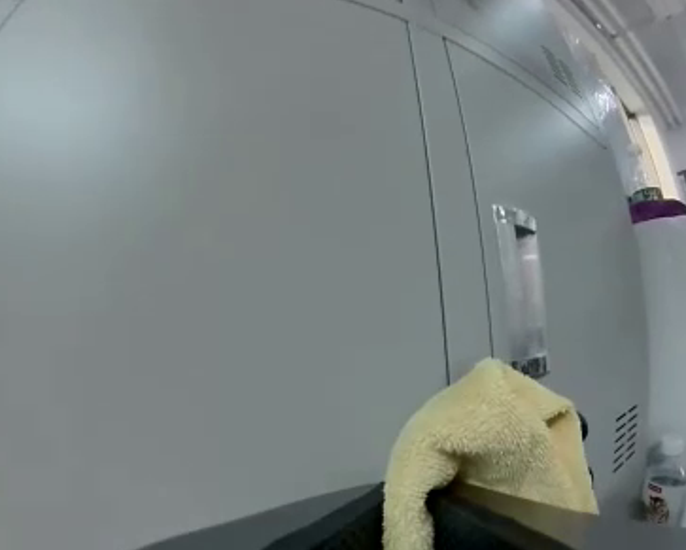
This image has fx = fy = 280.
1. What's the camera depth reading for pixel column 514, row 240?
158 mm
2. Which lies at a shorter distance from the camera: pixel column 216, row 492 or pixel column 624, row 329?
pixel column 216, row 492
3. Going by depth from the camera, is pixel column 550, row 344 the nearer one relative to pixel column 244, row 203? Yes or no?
no
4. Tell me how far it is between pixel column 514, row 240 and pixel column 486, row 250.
29 mm
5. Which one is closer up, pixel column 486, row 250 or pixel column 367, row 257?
pixel column 367, row 257
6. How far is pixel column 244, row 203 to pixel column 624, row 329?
332 mm
